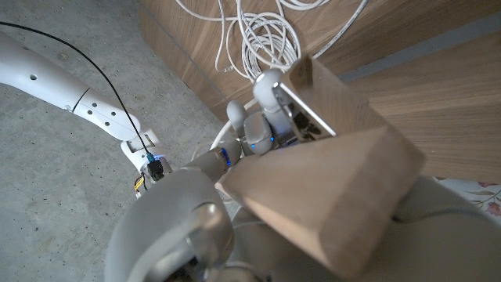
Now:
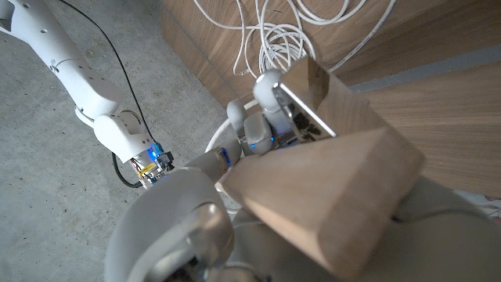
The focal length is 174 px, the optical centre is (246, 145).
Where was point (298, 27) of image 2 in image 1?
[280, 15]
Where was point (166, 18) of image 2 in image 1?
[144, 17]
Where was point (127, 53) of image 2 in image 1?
[104, 56]
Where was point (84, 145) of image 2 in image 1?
[58, 155]
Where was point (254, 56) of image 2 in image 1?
[237, 50]
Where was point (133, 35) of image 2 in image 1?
[111, 37]
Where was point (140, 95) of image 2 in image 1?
[120, 99]
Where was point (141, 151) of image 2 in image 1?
moved
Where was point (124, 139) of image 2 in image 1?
moved
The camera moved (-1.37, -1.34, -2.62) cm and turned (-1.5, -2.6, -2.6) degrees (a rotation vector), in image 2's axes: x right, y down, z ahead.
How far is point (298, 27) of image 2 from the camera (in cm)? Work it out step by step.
Match in image 1: (280, 15)
Lens distortion: small, but non-square pixels can throw off triangulation
Depth ≈ 32.1 cm
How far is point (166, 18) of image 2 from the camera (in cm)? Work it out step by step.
Match in image 1: (144, 17)
Lens distortion: small, but non-square pixels can throw off triangulation
Depth ≈ 62.7 cm
